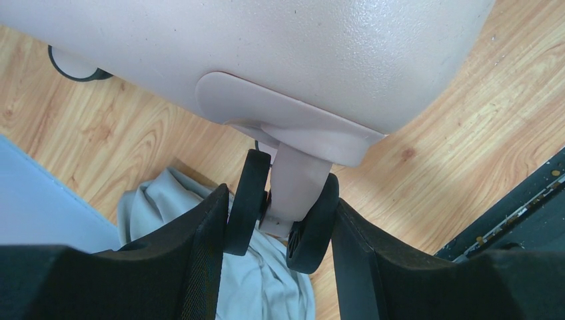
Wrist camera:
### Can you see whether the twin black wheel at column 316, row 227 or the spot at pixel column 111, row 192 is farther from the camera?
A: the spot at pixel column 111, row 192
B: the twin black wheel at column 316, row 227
A

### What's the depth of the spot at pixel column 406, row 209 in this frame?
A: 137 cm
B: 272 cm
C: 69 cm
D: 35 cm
D

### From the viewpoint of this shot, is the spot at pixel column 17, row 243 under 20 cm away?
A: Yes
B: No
B

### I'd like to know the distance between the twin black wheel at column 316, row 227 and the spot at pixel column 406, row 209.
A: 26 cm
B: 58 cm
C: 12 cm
A

